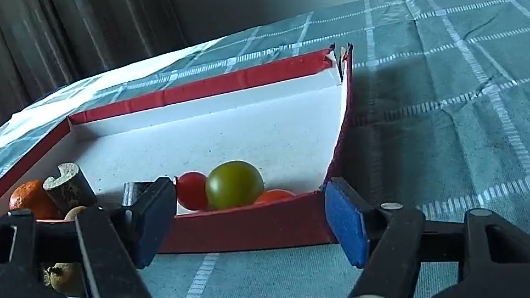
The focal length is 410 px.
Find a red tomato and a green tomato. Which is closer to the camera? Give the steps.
Red tomato: at (189, 184), depth ≈ 25.2 cm
Green tomato: at (235, 184), depth ≈ 22.8 cm
Compare the depths: 22.8 < 25.2
Answer: green tomato
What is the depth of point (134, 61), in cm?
133.6
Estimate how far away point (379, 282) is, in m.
0.062
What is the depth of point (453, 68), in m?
0.314
